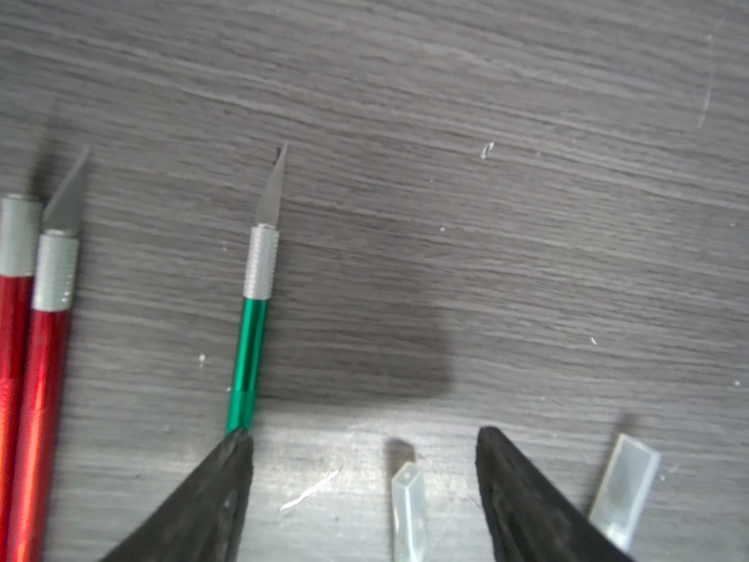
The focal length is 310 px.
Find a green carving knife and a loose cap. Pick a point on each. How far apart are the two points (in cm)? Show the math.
Green carving knife: at (248, 359), depth ~ 9.6 cm
Loose cap: at (409, 501), depth ~ 10.3 cm
Gap in the image plane ~ 6.8 cm
Depth gap = 10.3 - 9.6 = 0.7 cm
Total distance = sqrt(gap in the image plane**2 + depth gap**2) = sqrt(6.8**2 + 0.7**2) = 6.8 cm
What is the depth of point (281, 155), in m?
0.095
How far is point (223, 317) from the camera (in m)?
0.098
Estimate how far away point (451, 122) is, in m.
0.100
